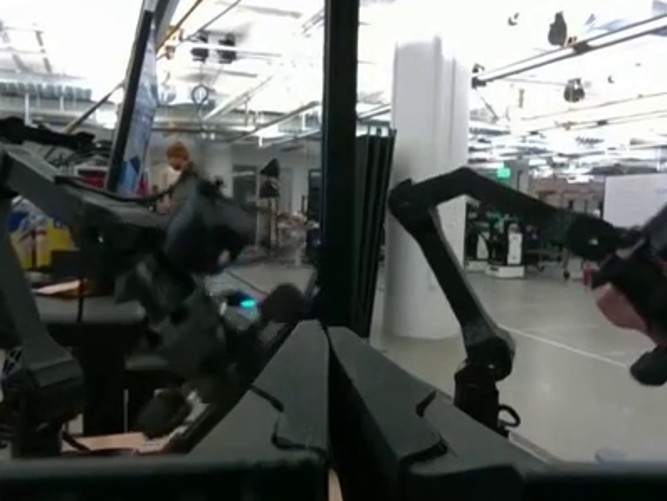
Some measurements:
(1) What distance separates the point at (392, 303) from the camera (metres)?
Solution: 4.41
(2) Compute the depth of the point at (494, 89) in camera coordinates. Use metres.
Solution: 5.16
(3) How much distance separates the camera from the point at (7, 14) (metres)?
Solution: 4.20
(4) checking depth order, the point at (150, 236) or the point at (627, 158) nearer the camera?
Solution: point at (150, 236)
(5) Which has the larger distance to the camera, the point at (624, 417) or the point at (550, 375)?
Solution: point at (550, 375)
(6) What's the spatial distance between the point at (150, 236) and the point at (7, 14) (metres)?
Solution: 4.87
